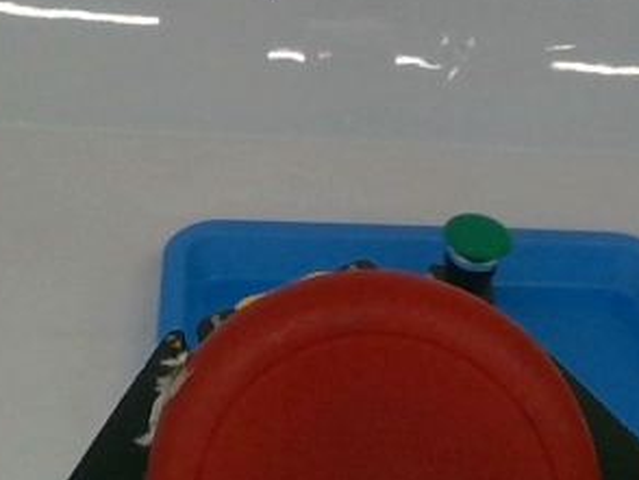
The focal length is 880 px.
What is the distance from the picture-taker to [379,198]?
64.8 centimetres

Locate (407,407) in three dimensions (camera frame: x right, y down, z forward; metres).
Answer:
(0.007, 0.013, 0.071)

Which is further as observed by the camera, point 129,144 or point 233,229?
point 129,144

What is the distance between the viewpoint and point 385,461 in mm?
71

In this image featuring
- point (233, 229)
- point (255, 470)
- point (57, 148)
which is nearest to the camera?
point (255, 470)

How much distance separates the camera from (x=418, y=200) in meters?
0.652

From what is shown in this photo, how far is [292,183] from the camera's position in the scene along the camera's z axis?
0.653 meters

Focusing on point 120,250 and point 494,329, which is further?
point 120,250

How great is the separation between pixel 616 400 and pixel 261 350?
0.481 m

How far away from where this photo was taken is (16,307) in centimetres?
51.7

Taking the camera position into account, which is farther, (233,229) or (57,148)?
(57,148)

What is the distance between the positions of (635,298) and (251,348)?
557mm

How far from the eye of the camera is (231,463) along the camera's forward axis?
70 millimetres

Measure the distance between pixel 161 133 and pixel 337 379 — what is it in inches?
25.24

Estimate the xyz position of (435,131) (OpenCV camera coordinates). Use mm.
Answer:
(95, -89, 728)

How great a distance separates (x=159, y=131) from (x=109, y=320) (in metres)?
0.226

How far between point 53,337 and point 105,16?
0.282 m

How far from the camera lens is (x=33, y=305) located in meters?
0.520

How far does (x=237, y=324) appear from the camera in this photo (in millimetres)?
73

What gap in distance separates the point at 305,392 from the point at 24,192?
1.887 ft

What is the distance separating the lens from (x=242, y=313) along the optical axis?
7.4 cm

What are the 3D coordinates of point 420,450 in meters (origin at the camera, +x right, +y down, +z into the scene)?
(0.008, 0.016, 0.071)

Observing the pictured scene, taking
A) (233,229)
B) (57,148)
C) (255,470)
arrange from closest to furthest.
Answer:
(255,470), (233,229), (57,148)
